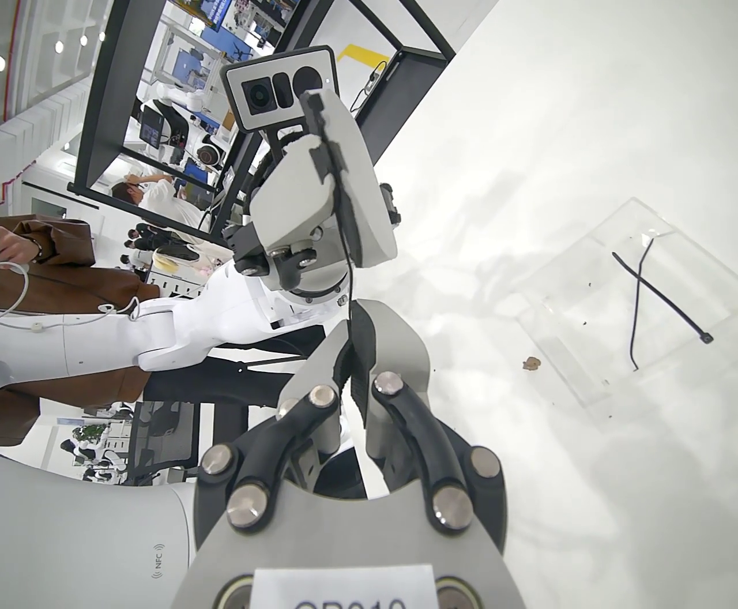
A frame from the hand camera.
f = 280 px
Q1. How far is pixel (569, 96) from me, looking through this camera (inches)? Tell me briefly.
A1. In camera coordinates, pixel (569, 96) has a depth of 10.0 inches.

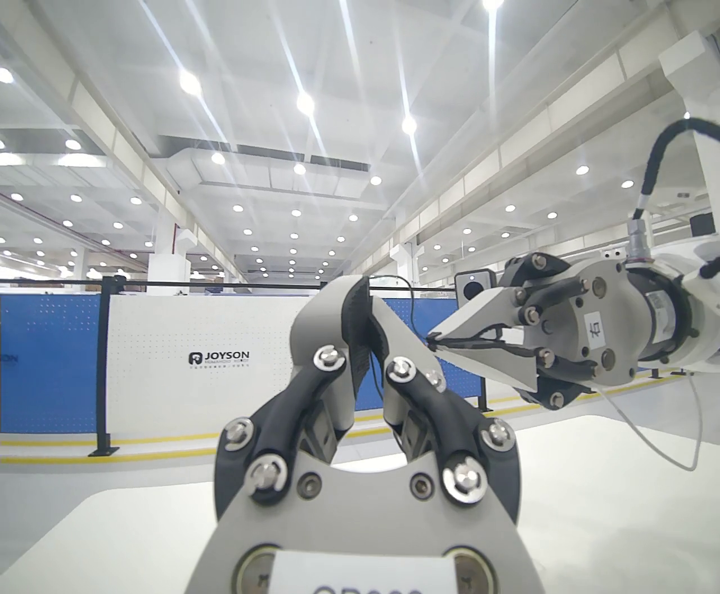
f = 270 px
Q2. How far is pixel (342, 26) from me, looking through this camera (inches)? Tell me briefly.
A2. In camera coordinates, pixel (342, 26) has a depth of 107.7 inches.

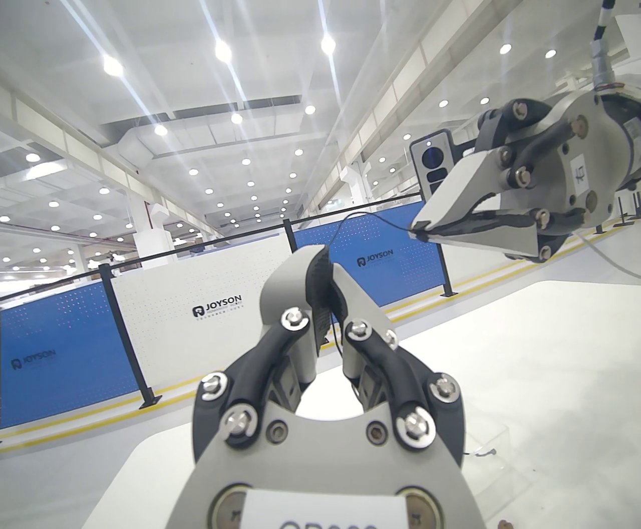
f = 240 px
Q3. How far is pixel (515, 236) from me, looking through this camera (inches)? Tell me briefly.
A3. In camera coordinates, pixel (515, 236) has a depth of 3.9 inches.

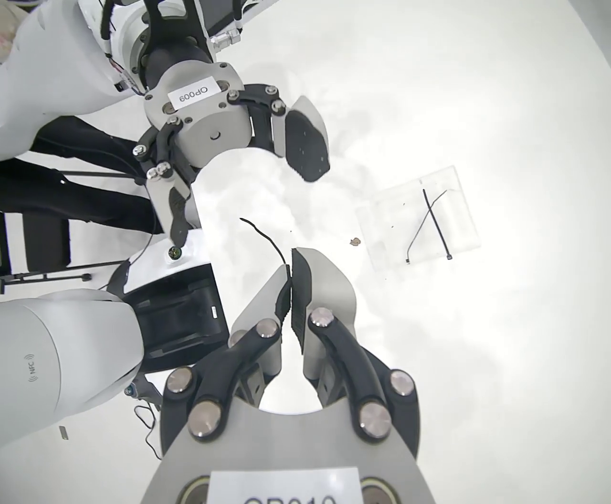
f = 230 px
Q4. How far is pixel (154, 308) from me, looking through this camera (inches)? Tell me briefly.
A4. In camera coordinates, pixel (154, 308) has a depth of 28.3 inches.

